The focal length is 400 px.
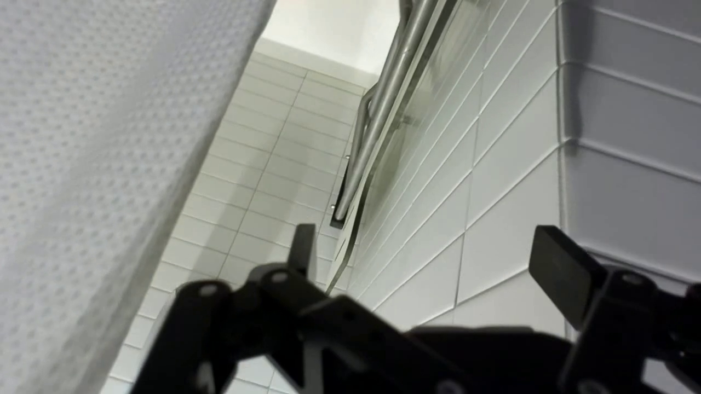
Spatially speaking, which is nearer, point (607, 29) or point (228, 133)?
point (607, 29)

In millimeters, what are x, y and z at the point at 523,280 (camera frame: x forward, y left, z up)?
(250, -107, -52)

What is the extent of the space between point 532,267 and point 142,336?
108.5cm

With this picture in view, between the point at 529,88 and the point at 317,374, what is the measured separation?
0.320 m

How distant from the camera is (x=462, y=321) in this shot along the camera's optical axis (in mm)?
320

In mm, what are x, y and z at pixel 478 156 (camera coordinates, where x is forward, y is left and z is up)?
(412, -131, 43)

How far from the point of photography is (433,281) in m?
0.421

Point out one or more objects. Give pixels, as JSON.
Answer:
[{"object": "metal rail", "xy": [384, 93]}]

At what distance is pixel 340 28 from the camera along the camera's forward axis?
132.0 centimetres

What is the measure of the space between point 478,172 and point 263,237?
2.887 ft

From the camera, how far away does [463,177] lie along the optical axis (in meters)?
0.442

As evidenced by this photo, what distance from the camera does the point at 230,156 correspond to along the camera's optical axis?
1.286 m

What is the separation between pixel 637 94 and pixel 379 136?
2.195 feet

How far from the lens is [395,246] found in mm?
667

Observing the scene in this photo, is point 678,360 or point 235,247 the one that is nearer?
point 678,360

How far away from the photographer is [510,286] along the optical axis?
0.264 metres

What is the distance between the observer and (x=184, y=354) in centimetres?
8.5

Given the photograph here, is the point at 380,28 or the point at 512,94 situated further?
the point at 380,28
